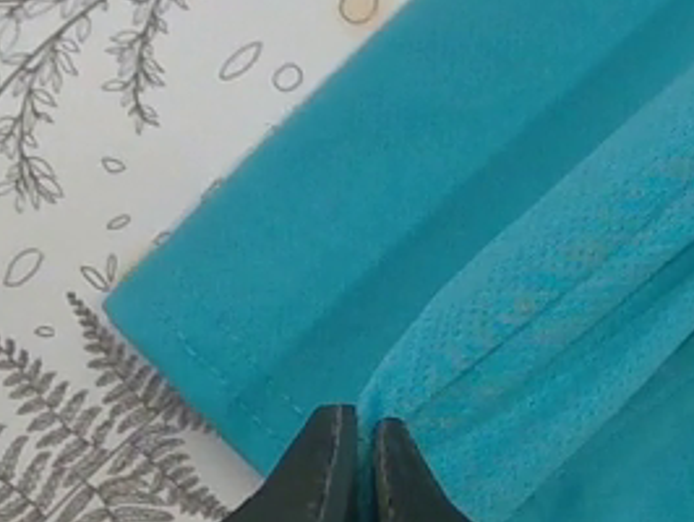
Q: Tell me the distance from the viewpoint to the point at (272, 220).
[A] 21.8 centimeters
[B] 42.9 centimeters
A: [A]
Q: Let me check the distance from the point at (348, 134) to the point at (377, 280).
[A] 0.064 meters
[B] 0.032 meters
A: [B]
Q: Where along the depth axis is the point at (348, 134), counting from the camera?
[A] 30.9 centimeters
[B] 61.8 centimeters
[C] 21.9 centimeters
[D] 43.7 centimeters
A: [C]
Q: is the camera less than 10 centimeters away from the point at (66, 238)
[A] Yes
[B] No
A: [B]
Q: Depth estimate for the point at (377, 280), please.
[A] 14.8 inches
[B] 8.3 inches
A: [B]
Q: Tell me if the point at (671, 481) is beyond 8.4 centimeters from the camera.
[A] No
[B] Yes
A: [B]
